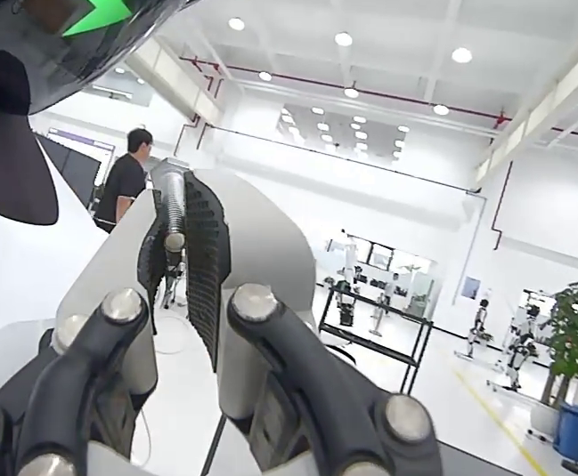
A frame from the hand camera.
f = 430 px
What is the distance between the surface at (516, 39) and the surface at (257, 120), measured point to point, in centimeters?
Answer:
Around 389.9cm.
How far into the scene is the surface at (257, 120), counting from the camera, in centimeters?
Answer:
Around 734.6cm.
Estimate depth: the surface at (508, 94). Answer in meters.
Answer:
Around 6.575m.
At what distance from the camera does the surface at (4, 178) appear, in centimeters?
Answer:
Around 22.9cm.
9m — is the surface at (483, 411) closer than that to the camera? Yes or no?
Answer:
Yes.
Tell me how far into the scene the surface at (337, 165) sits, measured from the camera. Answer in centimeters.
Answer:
Around 724.8cm.
